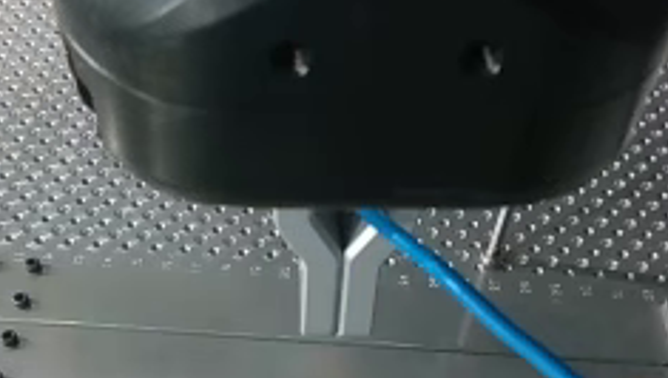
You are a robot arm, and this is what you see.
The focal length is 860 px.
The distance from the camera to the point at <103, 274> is 56.1cm.
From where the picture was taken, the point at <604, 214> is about 63.5cm away.
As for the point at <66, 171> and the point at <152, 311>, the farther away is the point at <66, 171>.
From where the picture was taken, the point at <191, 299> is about 55.0cm away.
